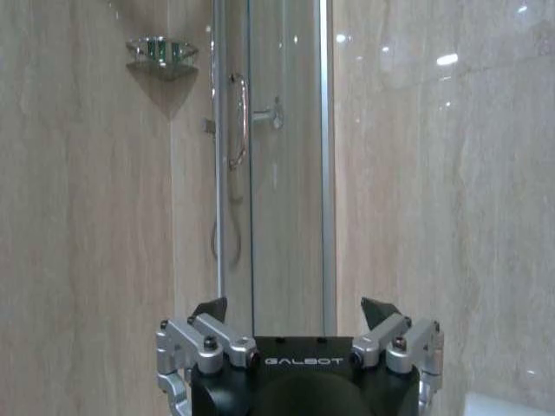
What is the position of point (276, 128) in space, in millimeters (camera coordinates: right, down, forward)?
(-16, -244, 1083)

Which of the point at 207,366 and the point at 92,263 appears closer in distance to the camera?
the point at 207,366

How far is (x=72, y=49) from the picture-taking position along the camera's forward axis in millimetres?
1074

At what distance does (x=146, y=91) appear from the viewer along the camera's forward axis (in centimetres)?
131.8

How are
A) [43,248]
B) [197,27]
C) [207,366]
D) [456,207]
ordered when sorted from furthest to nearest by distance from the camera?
[197,27], [43,248], [456,207], [207,366]

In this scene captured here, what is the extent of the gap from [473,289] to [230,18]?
45.67 inches

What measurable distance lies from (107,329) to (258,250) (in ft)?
2.264

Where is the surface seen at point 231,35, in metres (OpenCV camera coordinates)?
(-0.211, -0.569, 1.198)

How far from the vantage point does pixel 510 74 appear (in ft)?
2.285

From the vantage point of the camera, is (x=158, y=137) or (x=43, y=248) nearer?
(x=43, y=248)

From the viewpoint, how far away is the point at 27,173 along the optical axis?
966 millimetres

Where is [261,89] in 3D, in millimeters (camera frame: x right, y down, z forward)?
(-75, -369, 1118)

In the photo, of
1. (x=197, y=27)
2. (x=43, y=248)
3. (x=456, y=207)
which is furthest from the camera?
(x=197, y=27)

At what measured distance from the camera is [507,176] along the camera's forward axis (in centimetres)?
70.4

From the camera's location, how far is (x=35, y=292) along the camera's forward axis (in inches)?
38.70

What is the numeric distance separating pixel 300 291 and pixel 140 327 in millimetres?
781

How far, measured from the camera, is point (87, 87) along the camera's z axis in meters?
1.115

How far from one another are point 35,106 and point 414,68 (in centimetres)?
126.9

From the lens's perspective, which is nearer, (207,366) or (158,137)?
(207,366)

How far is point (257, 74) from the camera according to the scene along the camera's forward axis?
1133 mm

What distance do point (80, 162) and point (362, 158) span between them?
1.067 m

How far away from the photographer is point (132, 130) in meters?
1.261

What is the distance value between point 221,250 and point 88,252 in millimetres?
524
